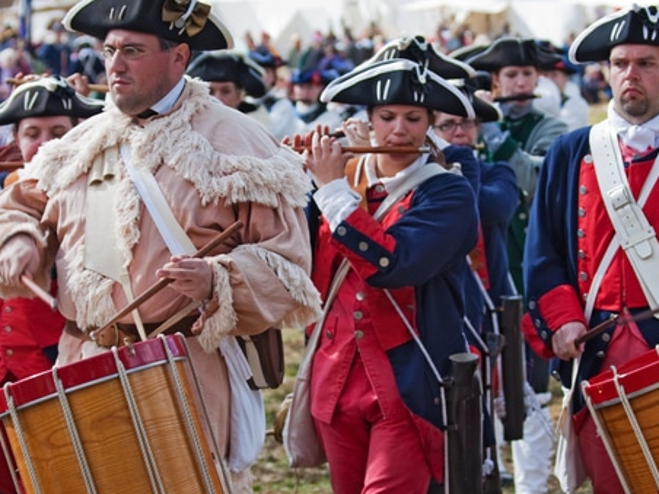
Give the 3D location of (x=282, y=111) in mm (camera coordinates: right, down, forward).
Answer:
(-349, -1002, 12778)

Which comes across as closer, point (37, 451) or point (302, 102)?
point (37, 451)

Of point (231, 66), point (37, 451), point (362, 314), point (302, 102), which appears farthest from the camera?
point (302, 102)

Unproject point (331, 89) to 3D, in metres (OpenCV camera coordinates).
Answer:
(0.01, -0.54, 5.94)

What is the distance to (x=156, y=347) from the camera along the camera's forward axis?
4692 millimetres

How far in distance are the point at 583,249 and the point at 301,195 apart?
1068 mm

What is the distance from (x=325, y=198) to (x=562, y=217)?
81cm

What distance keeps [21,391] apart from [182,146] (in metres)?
0.89

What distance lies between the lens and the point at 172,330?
5.09m

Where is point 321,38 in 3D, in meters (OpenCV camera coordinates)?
(-0.19, -4.93, 40.84)

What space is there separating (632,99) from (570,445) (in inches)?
45.4

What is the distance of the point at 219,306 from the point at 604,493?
148 cm

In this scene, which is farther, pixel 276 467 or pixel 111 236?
pixel 276 467

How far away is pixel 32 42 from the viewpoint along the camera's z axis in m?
37.3

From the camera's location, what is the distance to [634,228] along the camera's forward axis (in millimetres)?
5505

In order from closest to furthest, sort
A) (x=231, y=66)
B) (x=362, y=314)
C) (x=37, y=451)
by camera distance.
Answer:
1. (x=37, y=451)
2. (x=362, y=314)
3. (x=231, y=66)

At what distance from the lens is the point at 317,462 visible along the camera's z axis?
6.04 meters

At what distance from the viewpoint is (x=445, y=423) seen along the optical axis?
5.78 meters

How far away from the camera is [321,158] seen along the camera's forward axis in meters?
5.62

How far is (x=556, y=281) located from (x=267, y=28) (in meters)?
38.5

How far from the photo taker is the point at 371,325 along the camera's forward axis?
5797 millimetres

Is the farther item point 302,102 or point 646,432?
point 302,102

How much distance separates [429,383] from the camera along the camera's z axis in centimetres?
578
